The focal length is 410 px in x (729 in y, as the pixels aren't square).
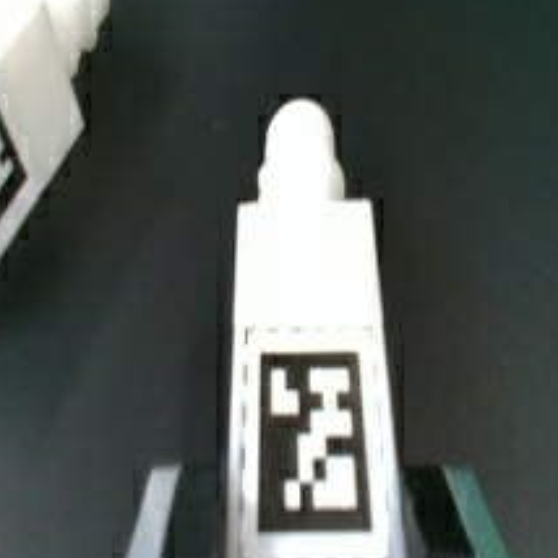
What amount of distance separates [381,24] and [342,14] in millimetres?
16

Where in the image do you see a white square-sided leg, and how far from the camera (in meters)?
(314, 277), 0.080 meters

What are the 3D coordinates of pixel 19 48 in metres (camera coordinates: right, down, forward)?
(-0.075, -0.037, 0.119)

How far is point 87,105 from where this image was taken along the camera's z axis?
0.151 metres

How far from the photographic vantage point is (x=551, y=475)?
0.340 feet

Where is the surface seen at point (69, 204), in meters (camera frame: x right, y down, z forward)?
(-0.069, -0.014, 0.136)

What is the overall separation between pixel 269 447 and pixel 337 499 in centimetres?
1.2

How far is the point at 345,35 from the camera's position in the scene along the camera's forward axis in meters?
0.161

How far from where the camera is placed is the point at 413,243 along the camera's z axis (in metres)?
0.128

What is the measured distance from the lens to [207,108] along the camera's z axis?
14.9 centimetres

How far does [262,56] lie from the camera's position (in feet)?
0.519

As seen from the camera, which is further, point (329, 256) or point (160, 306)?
point (160, 306)

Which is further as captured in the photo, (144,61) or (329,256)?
(144,61)

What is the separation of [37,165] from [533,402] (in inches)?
5.99

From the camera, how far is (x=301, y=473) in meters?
0.067

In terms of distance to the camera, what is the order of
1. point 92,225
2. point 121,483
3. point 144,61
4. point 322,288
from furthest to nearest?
point 144,61 → point 92,225 → point 121,483 → point 322,288

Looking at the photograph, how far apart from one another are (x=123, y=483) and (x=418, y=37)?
135 mm

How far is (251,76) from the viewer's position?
0.154m
